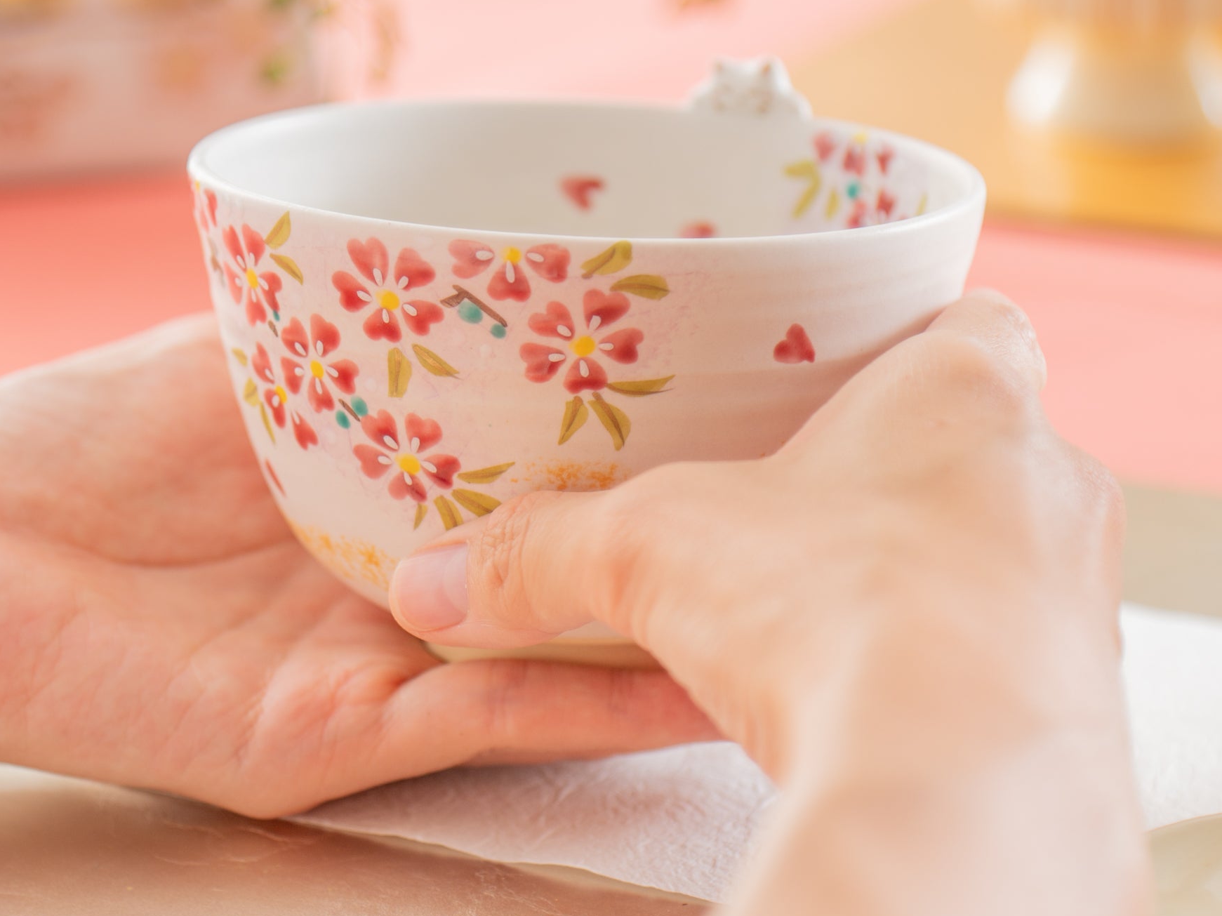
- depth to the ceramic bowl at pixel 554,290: 36.4 centimeters
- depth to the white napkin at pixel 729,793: 41.1 centimeters
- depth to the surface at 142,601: 43.0 centimeters
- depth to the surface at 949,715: 30.4 centimeters
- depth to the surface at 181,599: 43.7 centimeters
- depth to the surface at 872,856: 29.0 centimeters
